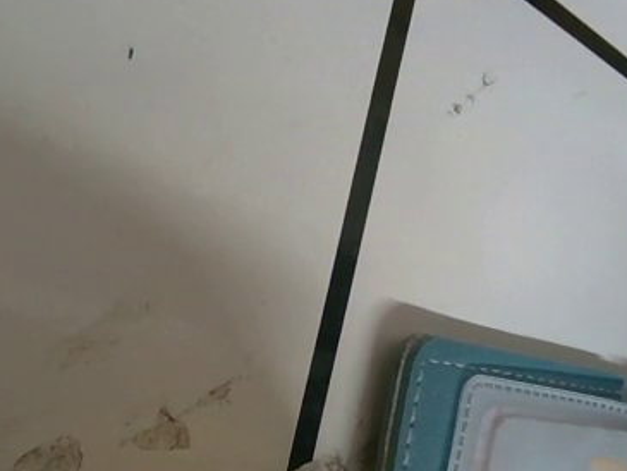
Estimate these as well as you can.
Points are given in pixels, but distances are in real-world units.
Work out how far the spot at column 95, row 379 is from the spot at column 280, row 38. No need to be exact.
~5 centimetres
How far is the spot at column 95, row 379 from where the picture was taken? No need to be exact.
~8 centimetres
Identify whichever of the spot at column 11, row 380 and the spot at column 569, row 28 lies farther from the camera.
the spot at column 569, row 28
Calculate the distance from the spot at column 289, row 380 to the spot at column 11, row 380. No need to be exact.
~4 centimetres
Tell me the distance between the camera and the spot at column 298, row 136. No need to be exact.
~9 centimetres
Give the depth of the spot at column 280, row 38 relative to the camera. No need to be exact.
~9 centimetres
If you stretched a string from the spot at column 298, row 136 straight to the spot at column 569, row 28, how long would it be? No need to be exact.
~6 centimetres
